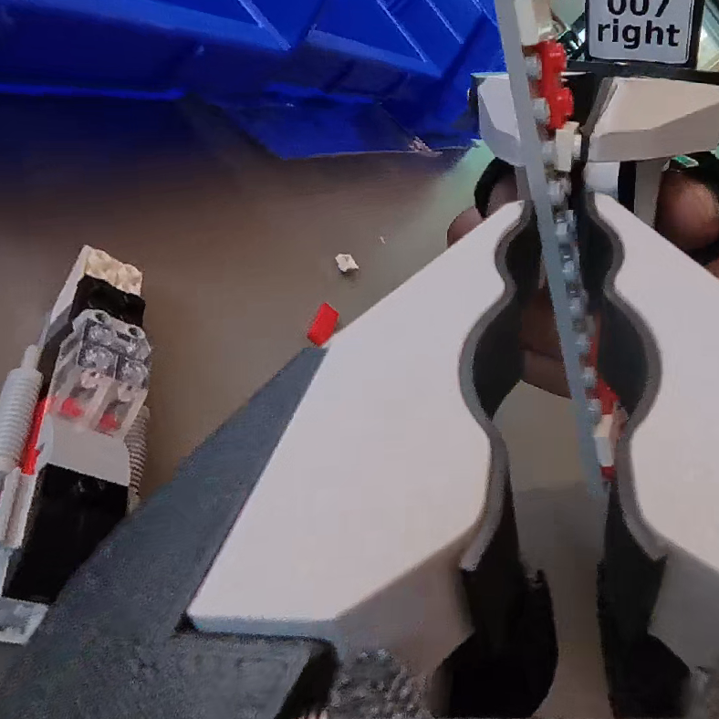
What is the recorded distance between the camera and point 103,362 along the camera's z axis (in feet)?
0.604

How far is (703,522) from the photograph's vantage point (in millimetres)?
68

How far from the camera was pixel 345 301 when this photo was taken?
12.87 inches

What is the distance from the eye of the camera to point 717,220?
199 millimetres

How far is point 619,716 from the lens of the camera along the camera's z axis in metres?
0.272

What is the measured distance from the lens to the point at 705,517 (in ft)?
0.222

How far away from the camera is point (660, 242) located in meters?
0.106

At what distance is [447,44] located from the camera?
0.485m

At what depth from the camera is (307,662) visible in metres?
0.068
